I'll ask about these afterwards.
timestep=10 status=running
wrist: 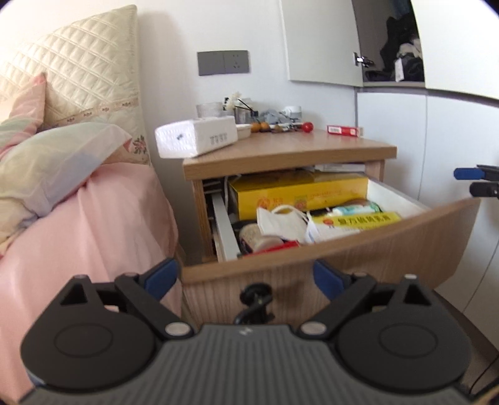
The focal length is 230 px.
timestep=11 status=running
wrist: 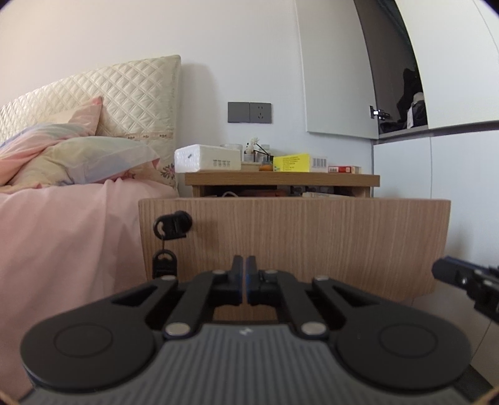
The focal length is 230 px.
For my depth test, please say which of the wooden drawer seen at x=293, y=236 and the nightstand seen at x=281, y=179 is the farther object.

the nightstand

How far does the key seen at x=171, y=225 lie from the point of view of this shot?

about 8.3 inches

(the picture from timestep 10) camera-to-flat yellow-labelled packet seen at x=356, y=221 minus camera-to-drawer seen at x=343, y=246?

about 5.8 inches

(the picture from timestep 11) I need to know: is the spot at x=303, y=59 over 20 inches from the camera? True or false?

true

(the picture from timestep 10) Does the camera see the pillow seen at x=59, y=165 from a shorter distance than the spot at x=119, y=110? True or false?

true

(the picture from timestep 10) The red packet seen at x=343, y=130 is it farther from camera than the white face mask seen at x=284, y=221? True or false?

true

